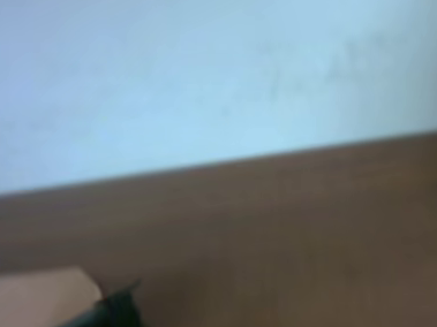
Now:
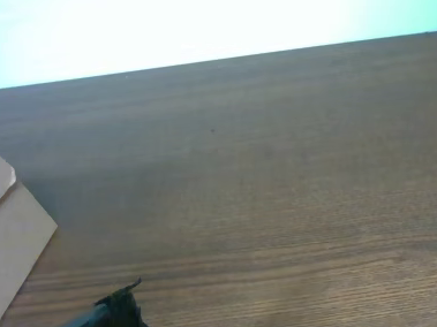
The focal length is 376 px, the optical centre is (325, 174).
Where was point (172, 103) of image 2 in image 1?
[200, 202]
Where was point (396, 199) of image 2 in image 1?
[384, 299]
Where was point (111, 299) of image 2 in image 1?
on the gripper
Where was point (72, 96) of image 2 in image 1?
[114, 192]
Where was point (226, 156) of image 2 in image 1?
[249, 256]
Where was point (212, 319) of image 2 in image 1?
out of view
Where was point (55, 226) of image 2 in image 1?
hidden
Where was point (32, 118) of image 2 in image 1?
[83, 214]
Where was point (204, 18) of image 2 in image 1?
[226, 126]
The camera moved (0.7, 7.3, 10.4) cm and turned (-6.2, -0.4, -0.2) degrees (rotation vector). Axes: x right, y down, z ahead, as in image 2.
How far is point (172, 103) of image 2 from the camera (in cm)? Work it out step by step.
Match in image 1: (200, 202)
Lens distortion: small
With the camera's turn undone = (200, 202) rotated by (6.2, 0.4, 0.2) degrees = (203, 161)
Shift in y = 161 - 103 = 58 px
Pixels from centre = 161 - 174 = -13 px
Depth = (focal length * move down - pixels from centre * move ahead) / shift = (376 * 7.3 - (-13) * 10.4) / 58 = (2744.8 - (-135.2)) / 58 = 2880 / 58 = 49.7 cm
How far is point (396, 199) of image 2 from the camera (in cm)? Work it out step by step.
Match in image 1: (384, 299)
Lens distortion: small
With the camera's turn undone = (384, 299) rotated by (6.2, 0.4, 0.2) degrees = (385, 256)
Shift in y = 256 - 199 = 57 px
Pixels from centre = 256 - 174 = 82 px
Depth = (focal length * move down - pixels from centre * move ahead) / shift = (376 * 7.3 - 82 * 10.4) / 57 = (2744.8 - 852.8) / 57 = 1892 / 57 = 33.2 cm
